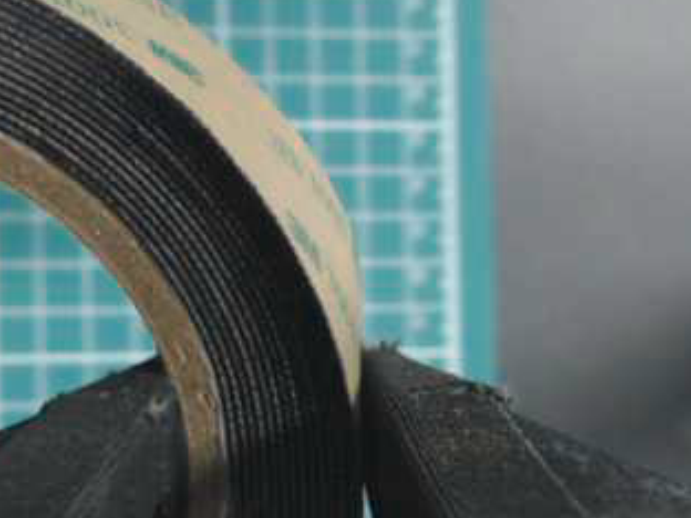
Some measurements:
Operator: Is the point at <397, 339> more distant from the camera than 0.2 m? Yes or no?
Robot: Yes.
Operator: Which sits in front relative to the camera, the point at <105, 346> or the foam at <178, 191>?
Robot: The foam at <178, 191>.
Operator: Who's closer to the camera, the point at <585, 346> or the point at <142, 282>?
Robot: The point at <142, 282>.
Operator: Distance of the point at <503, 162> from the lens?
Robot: 0.316 m.
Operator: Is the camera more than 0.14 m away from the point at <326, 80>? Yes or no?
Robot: Yes.
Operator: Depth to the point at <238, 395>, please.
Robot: 0.132 m.
